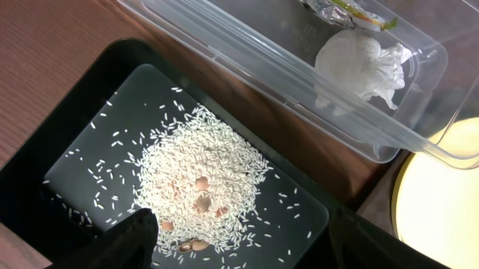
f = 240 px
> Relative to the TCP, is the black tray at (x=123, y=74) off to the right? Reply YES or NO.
NO
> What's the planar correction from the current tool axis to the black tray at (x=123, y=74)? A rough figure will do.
left: 0.11 m, up: 0.02 m
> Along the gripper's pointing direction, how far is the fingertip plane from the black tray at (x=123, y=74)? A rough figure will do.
0.17 m
